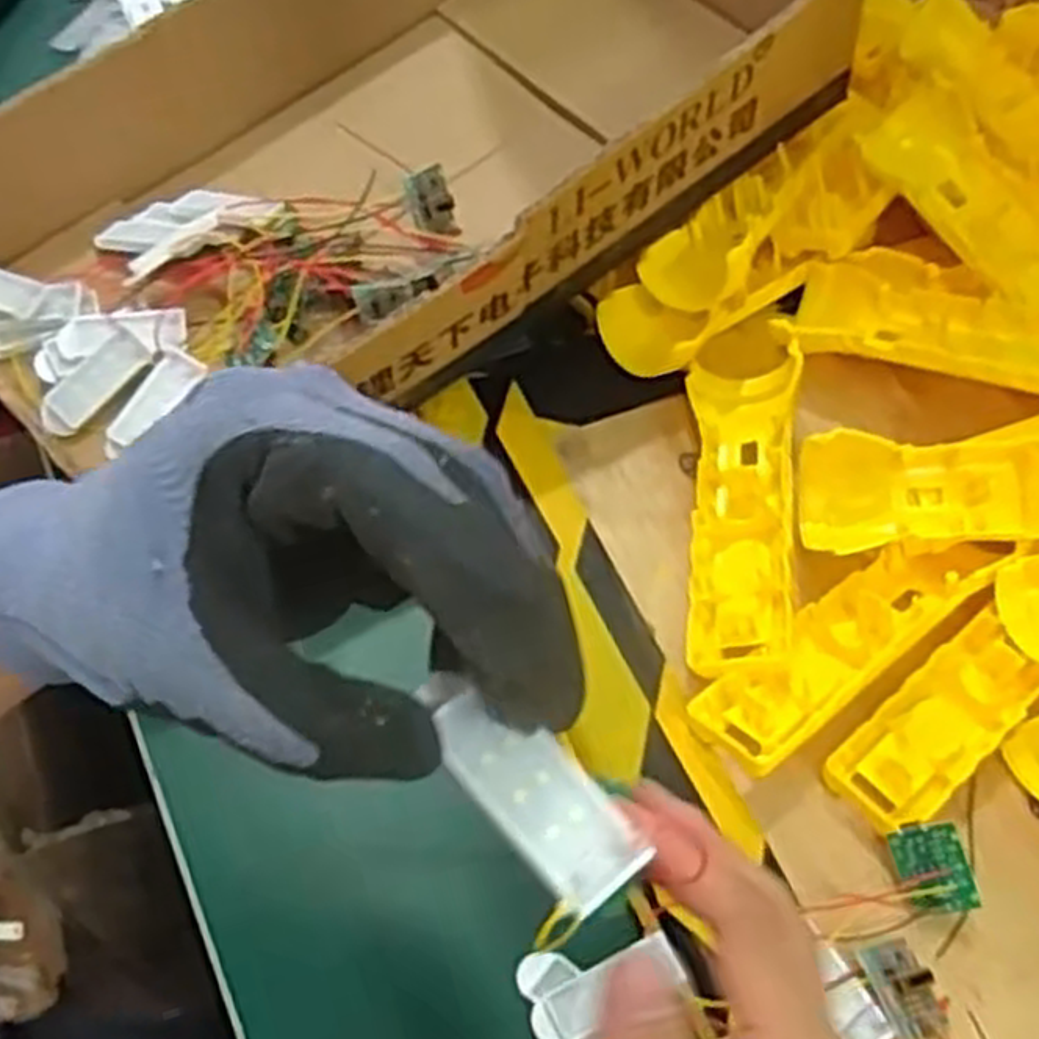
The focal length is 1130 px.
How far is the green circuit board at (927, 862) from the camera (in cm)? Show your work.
Endpoints: (920, 823), (945, 914)
True size: about 3.6 cm
Size in the image = sqrt((945 - 920)^2 + (914 - 823)^2) = 94 px
Depth = focal length * true size / size in the image = 1130 * 3.6 / 94 = 43.3 cm
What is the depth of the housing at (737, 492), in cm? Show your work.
Endpoints: (746, 322), (742, 658)
True size: about 14.8 cm
Size in the image = sqrt((746 - 742)^2 + (658 - 322)^2) = 336 px
Depth = focal length * true size / size in the image = 1130 * 14.8 / 336 = 49.8 cm
